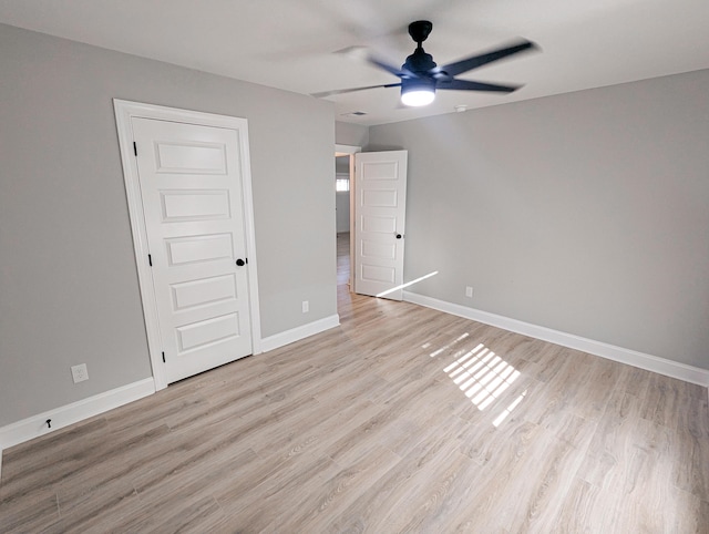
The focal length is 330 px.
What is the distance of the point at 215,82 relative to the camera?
2.70 metres

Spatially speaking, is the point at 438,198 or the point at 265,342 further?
the point at 438,198

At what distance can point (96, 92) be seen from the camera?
7.19 feet

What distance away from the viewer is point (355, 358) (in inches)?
129

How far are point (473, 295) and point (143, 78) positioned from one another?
12.9 ft

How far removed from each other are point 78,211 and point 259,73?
5.45ft

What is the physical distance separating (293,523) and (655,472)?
208 cm

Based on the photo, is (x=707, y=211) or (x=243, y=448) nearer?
(x=243, y=448)

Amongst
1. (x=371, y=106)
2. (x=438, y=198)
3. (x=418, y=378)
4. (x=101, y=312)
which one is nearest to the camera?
(x=101, y=312)

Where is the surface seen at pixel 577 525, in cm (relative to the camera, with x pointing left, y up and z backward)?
(-110, -127, -163)

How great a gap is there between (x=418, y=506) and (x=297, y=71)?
3019 millimetres

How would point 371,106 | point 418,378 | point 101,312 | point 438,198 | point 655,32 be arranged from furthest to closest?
point 438,198 > point 371,106 > point 418,378 > point 101,312 > point 655,32

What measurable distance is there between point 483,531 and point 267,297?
248cm

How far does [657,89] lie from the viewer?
2721mm

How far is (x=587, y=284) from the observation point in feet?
10.9

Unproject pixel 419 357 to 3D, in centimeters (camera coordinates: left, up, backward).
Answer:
(-64, -89, -329)

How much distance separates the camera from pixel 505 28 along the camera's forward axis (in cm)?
191

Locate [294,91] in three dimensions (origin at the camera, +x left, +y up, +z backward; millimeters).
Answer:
(571, 1660, -3145)

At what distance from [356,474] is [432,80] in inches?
90.6

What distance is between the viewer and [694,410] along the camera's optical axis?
2.47 metres

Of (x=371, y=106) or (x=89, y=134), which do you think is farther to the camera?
(x=371, y=106)

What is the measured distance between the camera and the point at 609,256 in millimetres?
3143

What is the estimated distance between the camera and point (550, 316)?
3611mm
